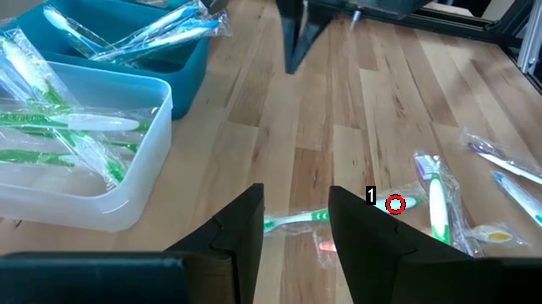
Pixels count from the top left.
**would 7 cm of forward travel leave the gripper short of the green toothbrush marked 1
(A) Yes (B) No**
(A)

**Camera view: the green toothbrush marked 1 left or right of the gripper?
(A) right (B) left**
(A)

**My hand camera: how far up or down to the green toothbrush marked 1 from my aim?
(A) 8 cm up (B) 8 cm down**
(B)

